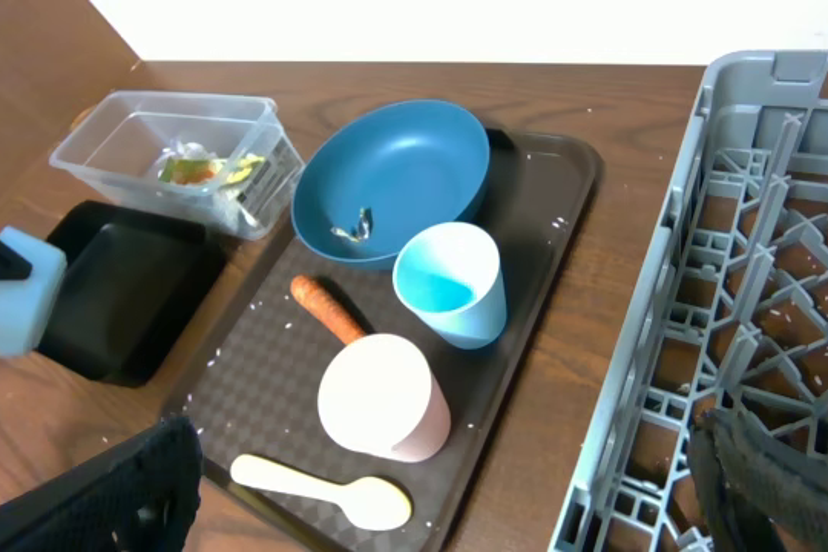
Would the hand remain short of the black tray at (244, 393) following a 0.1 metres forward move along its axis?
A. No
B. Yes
B

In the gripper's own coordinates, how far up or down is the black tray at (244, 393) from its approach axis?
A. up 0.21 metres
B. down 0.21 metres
B

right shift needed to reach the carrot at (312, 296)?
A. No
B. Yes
A

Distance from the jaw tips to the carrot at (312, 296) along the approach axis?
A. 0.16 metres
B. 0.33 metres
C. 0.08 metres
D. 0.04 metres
B

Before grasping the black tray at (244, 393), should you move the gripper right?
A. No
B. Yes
A

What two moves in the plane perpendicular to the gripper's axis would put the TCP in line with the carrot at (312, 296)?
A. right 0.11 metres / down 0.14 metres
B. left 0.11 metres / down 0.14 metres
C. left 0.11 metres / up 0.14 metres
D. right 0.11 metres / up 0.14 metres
B

